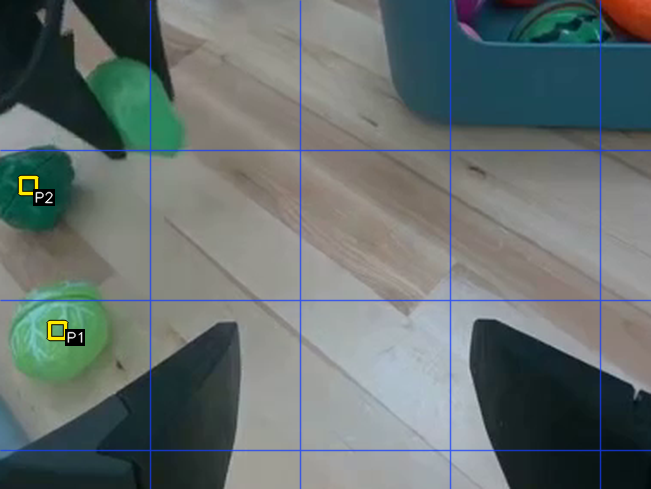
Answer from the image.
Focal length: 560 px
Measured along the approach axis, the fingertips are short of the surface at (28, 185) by 22 centimeters.
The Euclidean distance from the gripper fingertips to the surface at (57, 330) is 21 centimeters.
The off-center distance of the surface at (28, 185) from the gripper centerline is 17 centimeters left.
